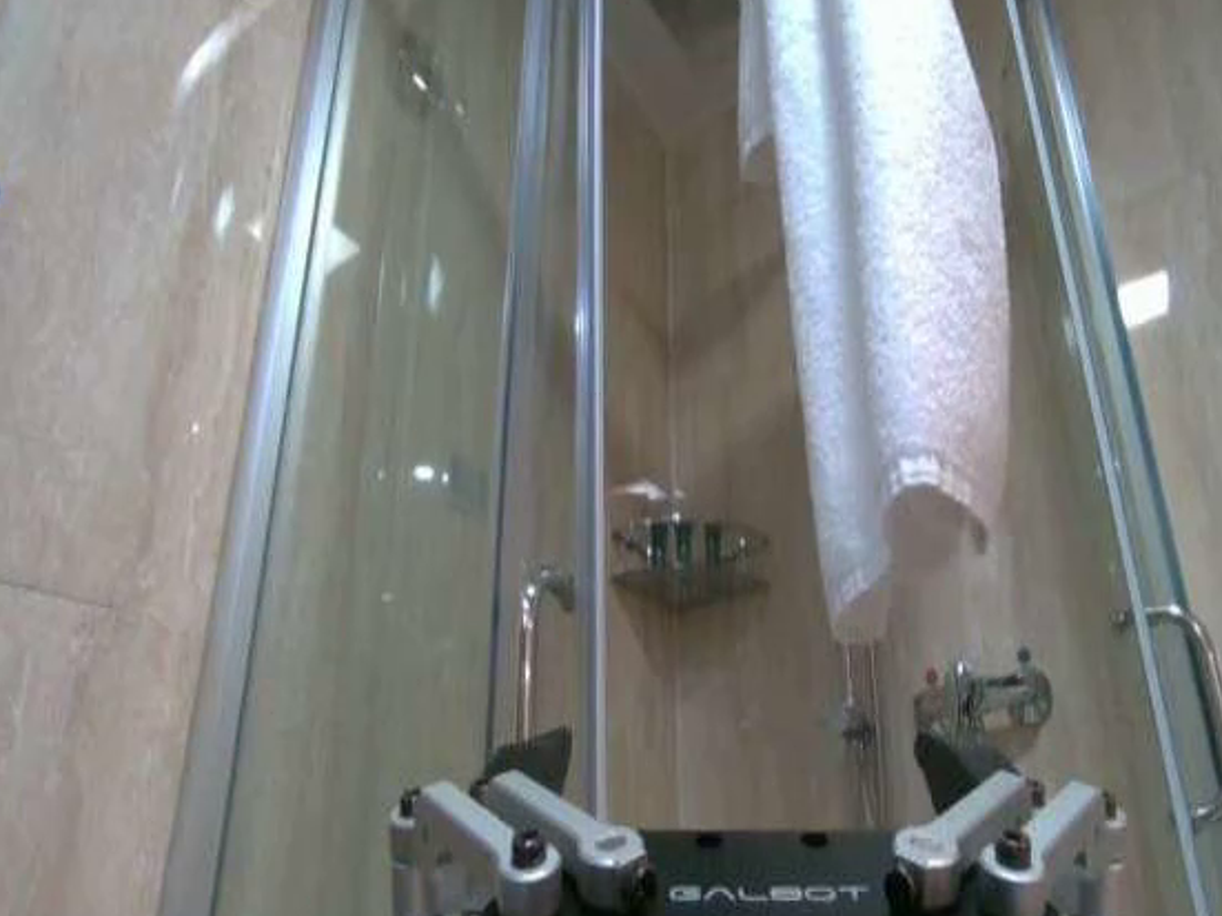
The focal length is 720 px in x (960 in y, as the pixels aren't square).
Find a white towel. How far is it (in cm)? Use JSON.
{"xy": [857, 67], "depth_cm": 45.9}
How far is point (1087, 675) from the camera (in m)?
1.062
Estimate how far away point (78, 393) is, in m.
0.669
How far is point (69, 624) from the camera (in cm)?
63.4
